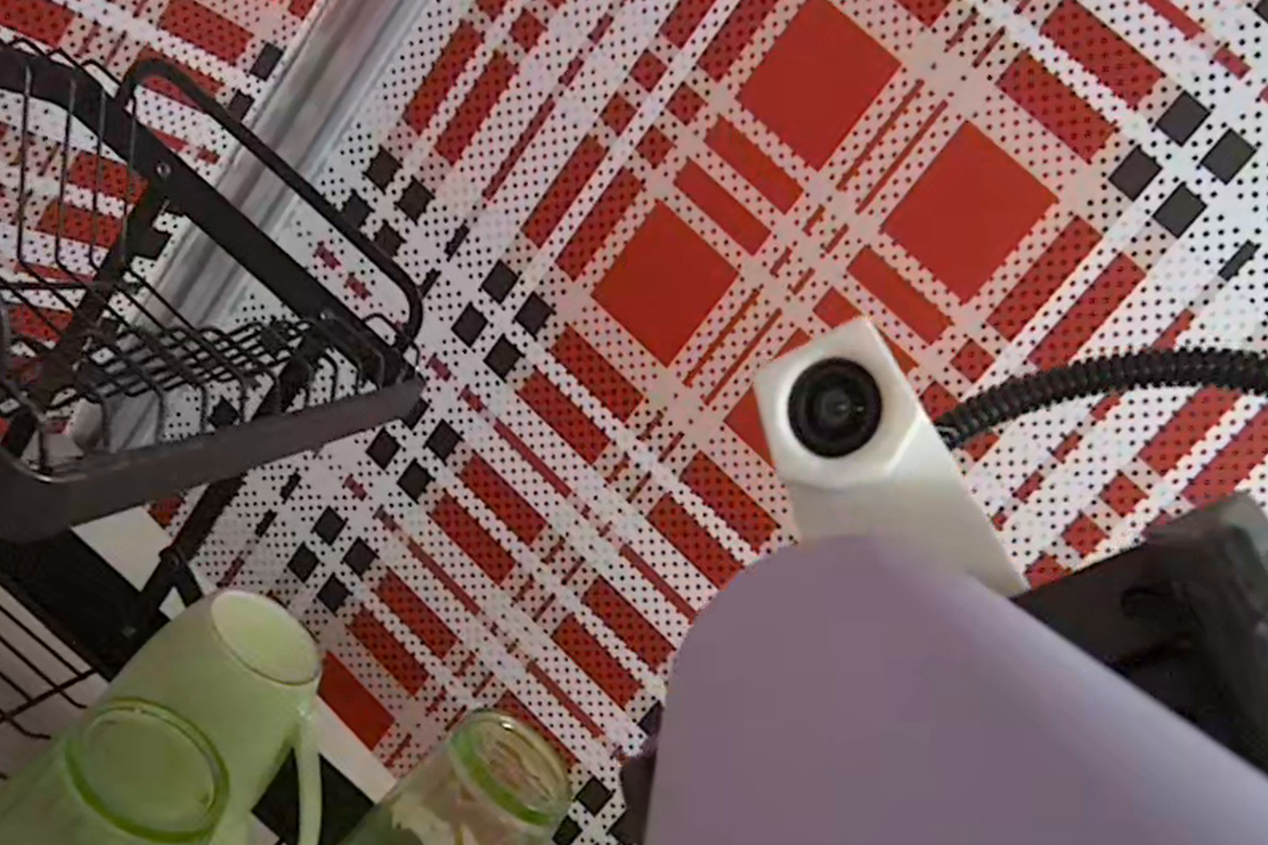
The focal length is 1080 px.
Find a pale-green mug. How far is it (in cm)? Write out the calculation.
Pixel: (233, 665)
Edge pixels: (178, 616), (318, 829)
Size in the image = √((318 - 178)² + (829 - 616)²) = 255 px
Physical size ≈ 10.9 cm
Distance = focal length · physical size / size in the image = 1080 · 10.9 / 255 = 46.2 cm
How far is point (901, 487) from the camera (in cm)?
25.8
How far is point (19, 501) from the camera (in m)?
0.23
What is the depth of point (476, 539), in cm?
73.9
